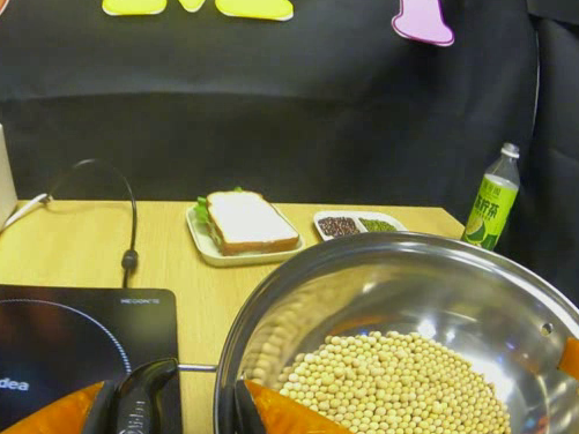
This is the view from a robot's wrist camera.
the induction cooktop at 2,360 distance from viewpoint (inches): 7.4
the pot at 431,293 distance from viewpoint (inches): 10.5
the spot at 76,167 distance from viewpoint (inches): 24.3
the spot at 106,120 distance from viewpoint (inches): 24.1
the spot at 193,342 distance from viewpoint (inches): 13.0
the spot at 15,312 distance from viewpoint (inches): 9.4
